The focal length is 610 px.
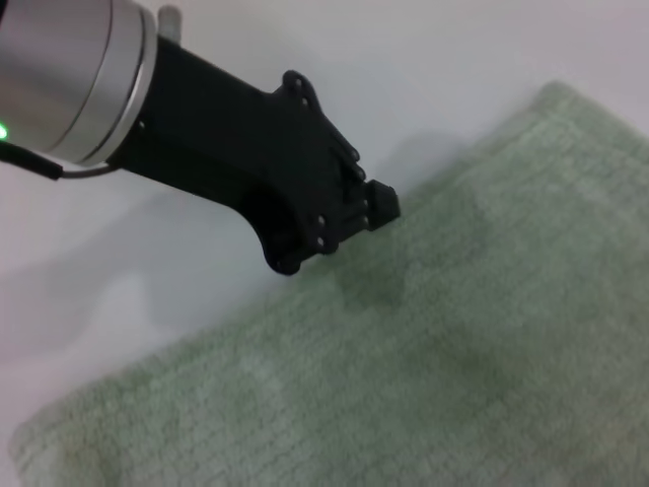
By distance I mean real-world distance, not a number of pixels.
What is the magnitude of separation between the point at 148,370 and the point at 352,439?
4.25 inches

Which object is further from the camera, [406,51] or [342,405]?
[406,51]

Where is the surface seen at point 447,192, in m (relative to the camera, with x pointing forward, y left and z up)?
(0.347, -0.066, 0.030)

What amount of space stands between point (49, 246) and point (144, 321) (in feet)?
0.273

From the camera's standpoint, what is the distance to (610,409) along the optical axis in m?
0.279

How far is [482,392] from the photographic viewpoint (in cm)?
28.9

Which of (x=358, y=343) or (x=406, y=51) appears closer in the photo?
(x=358, y=343)

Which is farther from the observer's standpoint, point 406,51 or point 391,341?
point 406,51

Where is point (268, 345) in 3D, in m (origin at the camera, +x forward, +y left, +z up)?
(0.312, 0.032, -0.051)

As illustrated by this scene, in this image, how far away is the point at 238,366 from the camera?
308 mm

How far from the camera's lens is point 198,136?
21.8cm

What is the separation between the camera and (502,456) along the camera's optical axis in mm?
273

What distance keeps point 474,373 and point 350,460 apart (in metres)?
0.071

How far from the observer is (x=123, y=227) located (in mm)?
361

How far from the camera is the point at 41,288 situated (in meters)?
0.345

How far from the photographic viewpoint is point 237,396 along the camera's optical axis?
0.985 feet

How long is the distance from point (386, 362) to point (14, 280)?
215 mm

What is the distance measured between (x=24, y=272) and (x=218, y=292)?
115 mm

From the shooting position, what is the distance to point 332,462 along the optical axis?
0.918 ft

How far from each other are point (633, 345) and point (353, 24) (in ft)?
0.901

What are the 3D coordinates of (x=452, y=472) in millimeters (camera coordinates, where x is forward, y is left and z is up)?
(272, -53, -100)
